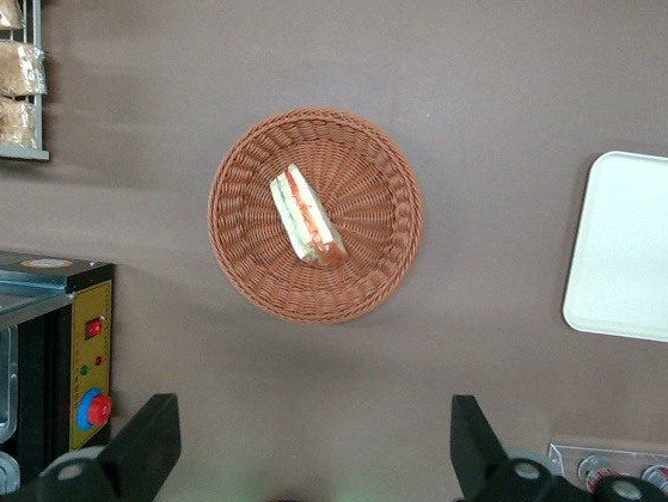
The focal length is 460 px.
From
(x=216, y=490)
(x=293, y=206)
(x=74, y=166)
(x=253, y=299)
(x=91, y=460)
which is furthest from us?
(x=216, y=490)

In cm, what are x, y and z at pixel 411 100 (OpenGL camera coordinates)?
(11.1, 21.3, -65.5)

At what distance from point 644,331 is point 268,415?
0.588 m

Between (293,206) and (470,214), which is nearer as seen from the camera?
(293,206)

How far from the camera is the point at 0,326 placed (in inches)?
19.32

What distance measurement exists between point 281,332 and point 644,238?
555mm

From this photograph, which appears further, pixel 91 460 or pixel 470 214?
pixel 470 214

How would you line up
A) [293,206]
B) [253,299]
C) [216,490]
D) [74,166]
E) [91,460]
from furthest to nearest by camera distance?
1. [216,490]
2. [74,166]
3. [253,299]
4. [293,206]
5. [91,460]

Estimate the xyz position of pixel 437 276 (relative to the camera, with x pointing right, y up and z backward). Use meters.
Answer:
(0.155, -0.038, -0.685)

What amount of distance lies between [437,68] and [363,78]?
10.5 cm

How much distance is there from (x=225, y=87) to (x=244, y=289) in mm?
290

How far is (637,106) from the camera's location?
2.081 ft

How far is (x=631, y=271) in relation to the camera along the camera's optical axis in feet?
2.168

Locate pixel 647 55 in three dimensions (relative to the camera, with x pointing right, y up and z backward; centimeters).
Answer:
(43.6, 27.2, -62.5)

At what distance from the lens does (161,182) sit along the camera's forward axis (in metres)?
0.695

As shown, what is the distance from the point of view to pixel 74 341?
0.622 meters

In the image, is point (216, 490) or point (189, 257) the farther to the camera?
point (216, 490)

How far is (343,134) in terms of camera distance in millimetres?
635

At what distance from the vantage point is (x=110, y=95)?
0.684 meters

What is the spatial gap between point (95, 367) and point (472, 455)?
2.258 feet

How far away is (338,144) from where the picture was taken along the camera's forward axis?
2.151 feet

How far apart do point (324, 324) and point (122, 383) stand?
1.097 ft

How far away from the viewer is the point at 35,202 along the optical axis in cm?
71.2
